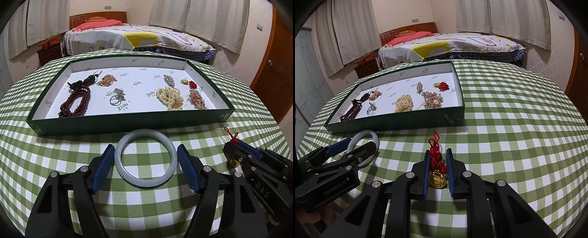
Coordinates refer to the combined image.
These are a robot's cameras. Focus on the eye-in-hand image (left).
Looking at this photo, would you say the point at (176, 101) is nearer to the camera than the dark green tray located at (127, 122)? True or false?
False.
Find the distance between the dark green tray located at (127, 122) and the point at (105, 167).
Around 6 cm.
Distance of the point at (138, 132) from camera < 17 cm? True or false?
True.
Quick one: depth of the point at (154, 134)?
Around 14 cm.
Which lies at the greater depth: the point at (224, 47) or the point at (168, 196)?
The point at (224, 47).
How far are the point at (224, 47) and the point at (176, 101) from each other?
Around 163 cm.
